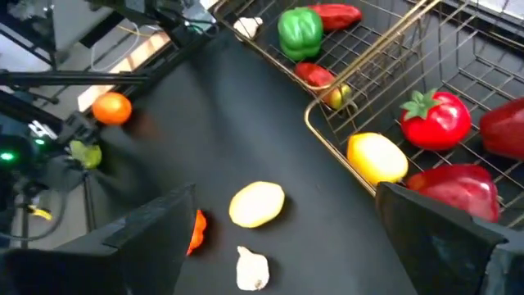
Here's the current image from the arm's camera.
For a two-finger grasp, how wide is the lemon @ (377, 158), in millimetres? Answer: 53 millimetres
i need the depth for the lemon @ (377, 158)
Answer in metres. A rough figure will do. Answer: 0.31 metres
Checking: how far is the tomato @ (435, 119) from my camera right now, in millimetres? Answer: 295 millimetres
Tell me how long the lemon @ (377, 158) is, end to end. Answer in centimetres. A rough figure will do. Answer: 8 centimetres
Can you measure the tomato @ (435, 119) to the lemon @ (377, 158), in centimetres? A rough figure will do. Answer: 8 centimetres
